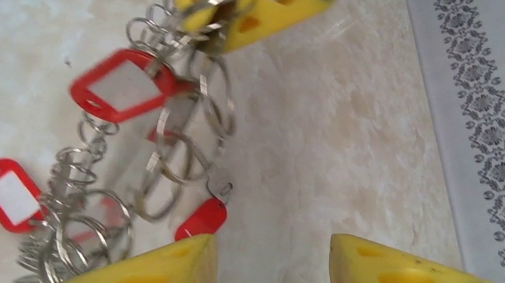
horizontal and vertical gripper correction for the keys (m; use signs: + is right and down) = -0.048, -0.034
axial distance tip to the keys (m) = 0.034
